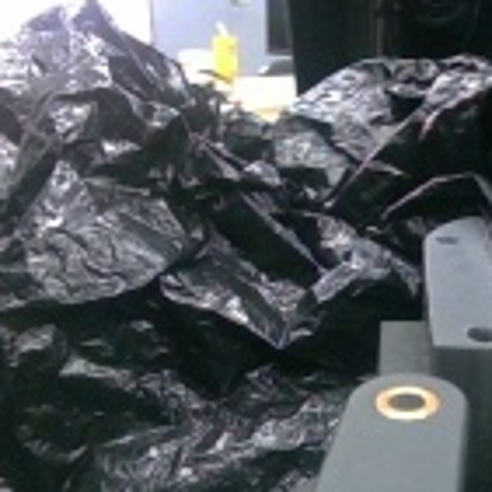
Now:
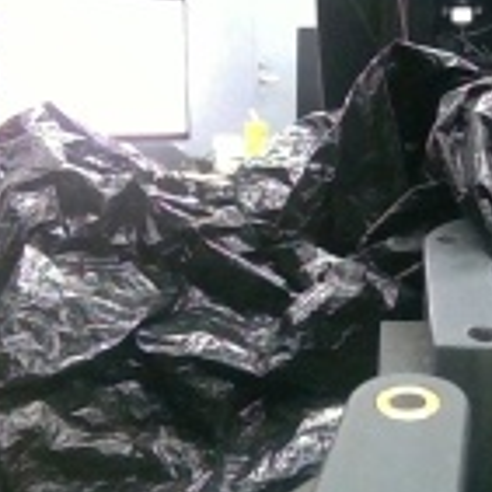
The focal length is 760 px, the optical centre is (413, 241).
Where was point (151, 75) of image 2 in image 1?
out of view
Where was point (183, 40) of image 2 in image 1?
out of view
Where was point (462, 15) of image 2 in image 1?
out of view
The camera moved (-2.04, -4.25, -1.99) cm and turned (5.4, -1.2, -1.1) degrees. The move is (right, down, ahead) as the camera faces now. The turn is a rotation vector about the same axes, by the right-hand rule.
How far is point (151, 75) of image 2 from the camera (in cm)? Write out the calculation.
Match in image 1: out of view, so can't triangulate
Depth by eye ≈ 181.3 cm
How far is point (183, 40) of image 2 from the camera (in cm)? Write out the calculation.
Match in image 1: out of view, so can't triangulate
Depth by eye ≈ 183.9 cm
